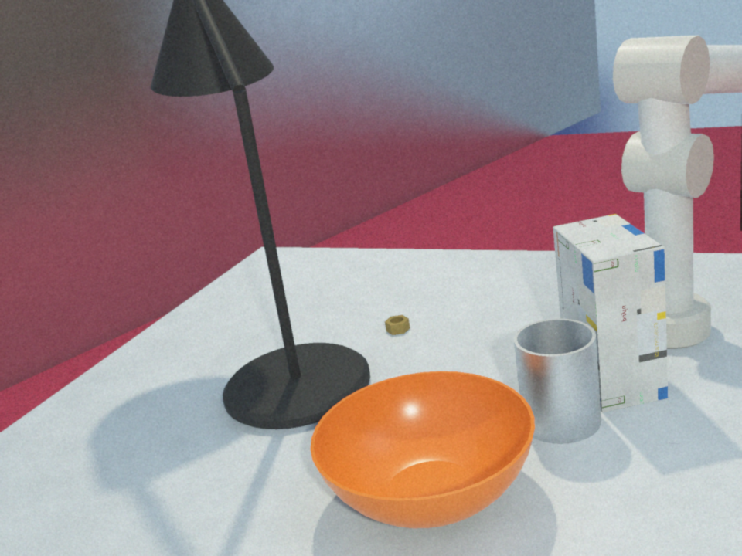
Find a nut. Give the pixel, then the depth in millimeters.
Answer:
(397, 324), 963 millimeters

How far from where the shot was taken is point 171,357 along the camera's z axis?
1.011 meters

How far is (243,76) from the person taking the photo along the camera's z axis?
2.743 feet

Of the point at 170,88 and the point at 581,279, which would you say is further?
the point at 170,88

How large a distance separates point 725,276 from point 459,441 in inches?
17.82

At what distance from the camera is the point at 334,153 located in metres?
3.976

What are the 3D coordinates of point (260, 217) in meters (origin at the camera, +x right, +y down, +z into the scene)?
(-0.105, -0.057, 0.765)

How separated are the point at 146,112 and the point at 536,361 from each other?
9.372 feet

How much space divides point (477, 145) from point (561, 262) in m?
4.049

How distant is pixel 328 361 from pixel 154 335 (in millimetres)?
308

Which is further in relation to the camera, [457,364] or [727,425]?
[457,364]

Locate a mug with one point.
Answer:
(559, 378)

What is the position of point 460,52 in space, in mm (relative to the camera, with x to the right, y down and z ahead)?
(497, -1254, 4494)

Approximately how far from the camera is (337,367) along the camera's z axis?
0.879 meters

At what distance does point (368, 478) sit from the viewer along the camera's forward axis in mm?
699

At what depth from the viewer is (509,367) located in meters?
0.854

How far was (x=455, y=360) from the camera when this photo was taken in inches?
34.98

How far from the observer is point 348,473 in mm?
690

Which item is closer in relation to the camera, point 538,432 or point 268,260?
point 538,432
